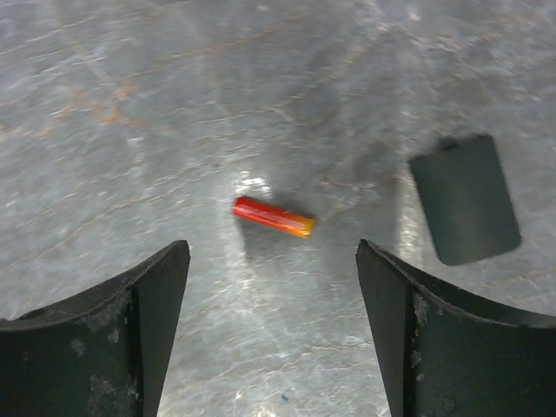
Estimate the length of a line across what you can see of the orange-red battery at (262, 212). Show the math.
True size ≈ 4.3 cm
Endpoints: (233, 203), (311, 229)
Apparent size = sqrt((311 - 233)^2 + (229 - 203)^2) = 82 px
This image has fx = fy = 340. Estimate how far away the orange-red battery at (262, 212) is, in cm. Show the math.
Depth = focal length * true size / apparent size = 340 * 4.3 / 82 = 17.8 cm
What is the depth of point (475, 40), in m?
0.154
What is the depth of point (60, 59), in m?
0.195
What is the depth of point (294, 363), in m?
0.196
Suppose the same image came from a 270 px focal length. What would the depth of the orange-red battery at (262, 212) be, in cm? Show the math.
Depth = focal length * true size / apparent size = 270 * 4.3 / 82 = 14.2 cm
